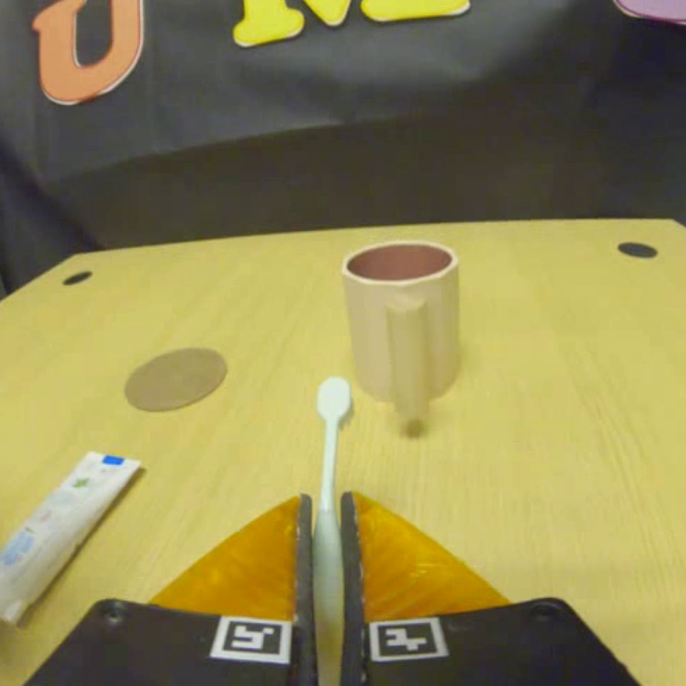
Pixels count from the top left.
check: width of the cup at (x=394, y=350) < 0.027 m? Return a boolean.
false
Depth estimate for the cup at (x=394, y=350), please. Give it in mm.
about 235 mm
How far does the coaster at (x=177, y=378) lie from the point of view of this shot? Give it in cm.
about 34.8 cm
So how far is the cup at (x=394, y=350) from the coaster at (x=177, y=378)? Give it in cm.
about 20.0 cm
